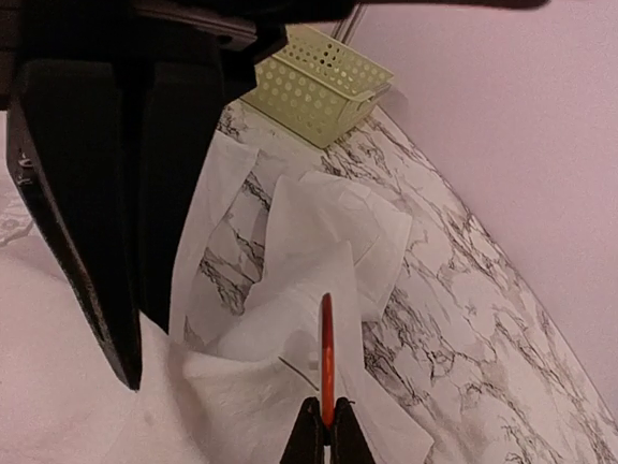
<question>What distance is the spot at pixel (x=341, y=178) from the camera at?</question>
<answer>About 41.3 centimeters</answer>
<question>Distance of the spot at pixel (x=101, y=82) from the lens?</question>
<answer>About 5.7 centimeters</answer>
<question>Measure the spot at pixel (x=126, y=203) to the spot at pixel (x=101, y=82), straight line.</question>
<answer>About 2.6 centimeters</answer>
<question>How far is the spot at pixel (x=438, y=332) located from the spot at pixel (x=410, y=330)?</question>
<answer>About 3.3 centimeters</answer>
